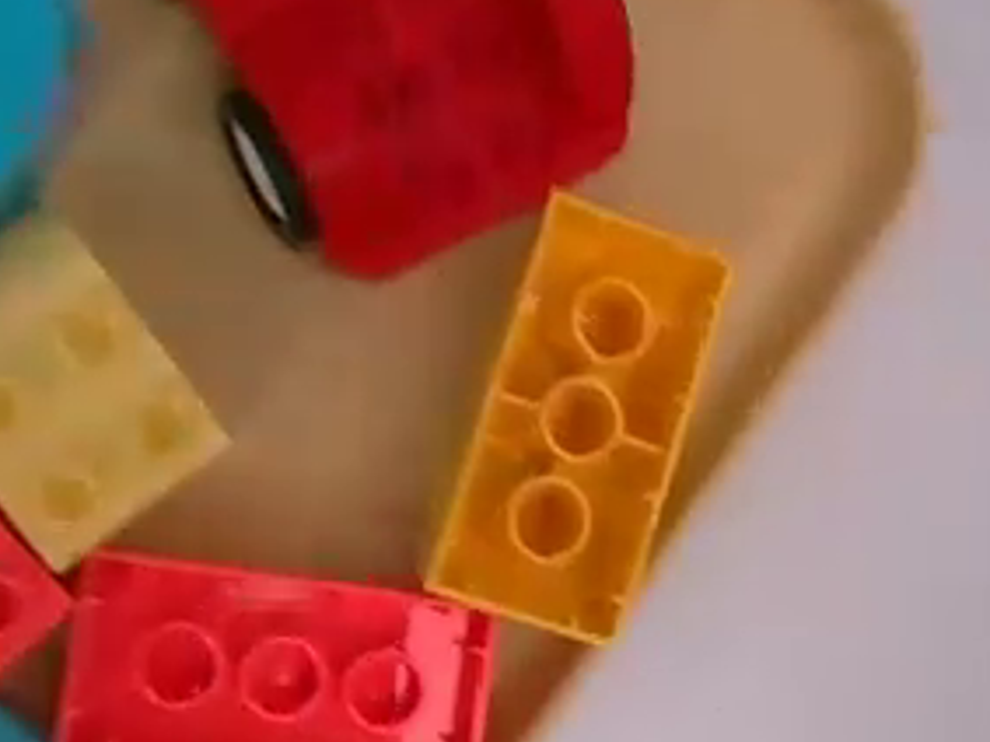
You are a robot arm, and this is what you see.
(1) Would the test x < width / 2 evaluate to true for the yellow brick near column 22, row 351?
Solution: yes
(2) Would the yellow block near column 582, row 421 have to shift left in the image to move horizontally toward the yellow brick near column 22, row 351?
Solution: yes
